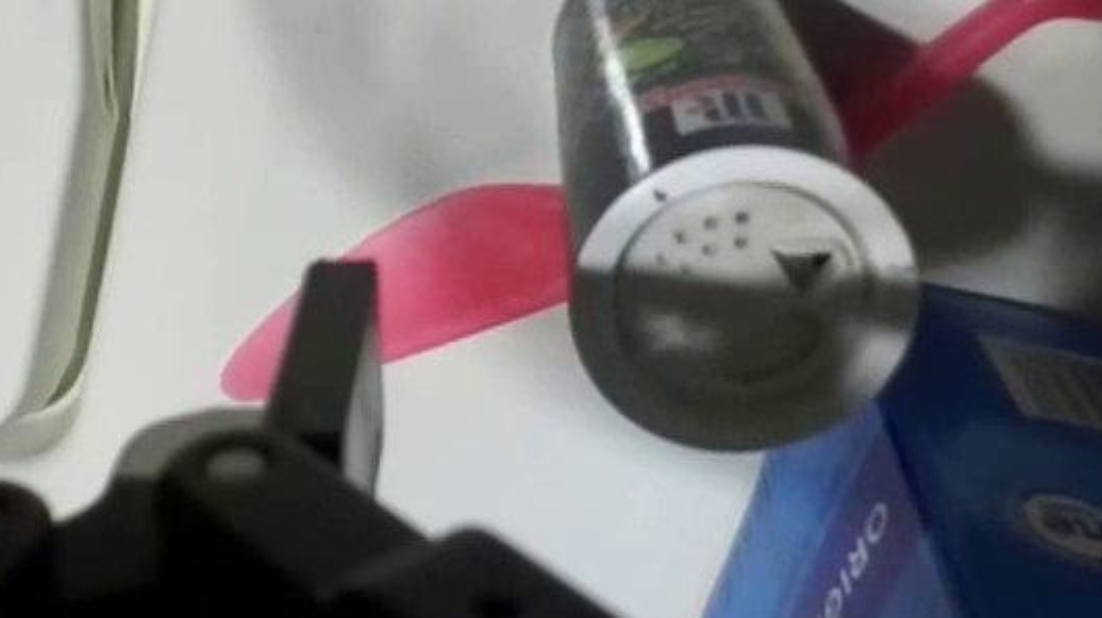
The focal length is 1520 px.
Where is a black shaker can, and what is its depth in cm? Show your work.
Location: (744, 258)
Edge pixels: (573, 265), (839, 125)
Size in the image = √((839 - 573)² + (265 - 125)²) = 301 px
True size ≈ 3.5 cm
Distance = focal length × true size / size in the image = 1520 × 3.5 / 301 = 17.7 cm
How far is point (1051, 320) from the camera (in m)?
0.275
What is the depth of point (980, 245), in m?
0.276
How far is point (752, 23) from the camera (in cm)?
20.9
